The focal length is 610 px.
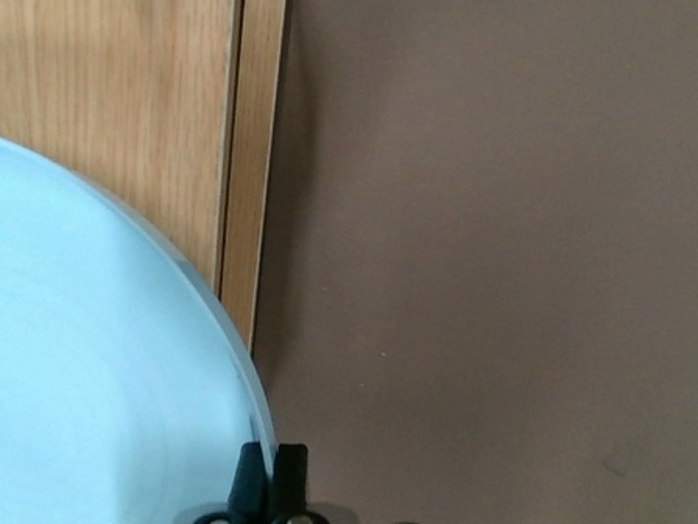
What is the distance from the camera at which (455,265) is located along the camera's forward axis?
35.9 cm

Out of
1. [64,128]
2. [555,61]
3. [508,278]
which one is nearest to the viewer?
[64,128]

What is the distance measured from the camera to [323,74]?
12.47 inches

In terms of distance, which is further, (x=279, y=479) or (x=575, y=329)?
(x=575, y=329)

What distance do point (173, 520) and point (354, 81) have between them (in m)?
0.231

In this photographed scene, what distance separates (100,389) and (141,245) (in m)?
0.047

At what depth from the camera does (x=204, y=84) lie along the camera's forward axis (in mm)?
160

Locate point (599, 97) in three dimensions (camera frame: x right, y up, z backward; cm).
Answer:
(13.1, 8.7, -32.4)

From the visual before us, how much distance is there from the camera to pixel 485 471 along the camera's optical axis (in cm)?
41.3

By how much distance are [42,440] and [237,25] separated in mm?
132

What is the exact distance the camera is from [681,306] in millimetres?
369

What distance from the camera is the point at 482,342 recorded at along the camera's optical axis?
1.236 feet

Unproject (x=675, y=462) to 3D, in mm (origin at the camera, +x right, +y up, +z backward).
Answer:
(215, -132, -409)

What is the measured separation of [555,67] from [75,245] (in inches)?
10.37

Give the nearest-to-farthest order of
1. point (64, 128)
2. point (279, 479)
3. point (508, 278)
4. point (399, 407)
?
point (279, 479) < point (64, 128) < point (508, 278) < point (399, 407)

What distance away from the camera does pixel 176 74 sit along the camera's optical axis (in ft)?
0.520

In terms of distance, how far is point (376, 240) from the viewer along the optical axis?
35.2cm

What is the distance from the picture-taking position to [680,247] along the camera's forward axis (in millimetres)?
355

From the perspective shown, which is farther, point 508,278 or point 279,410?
point 279,410

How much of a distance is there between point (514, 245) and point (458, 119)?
0.081 meters

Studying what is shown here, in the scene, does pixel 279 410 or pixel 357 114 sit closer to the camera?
pixel 357 114

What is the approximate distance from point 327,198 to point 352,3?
0.103m

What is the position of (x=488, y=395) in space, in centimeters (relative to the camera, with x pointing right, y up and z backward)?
(8.8, -8.5, -39.0)
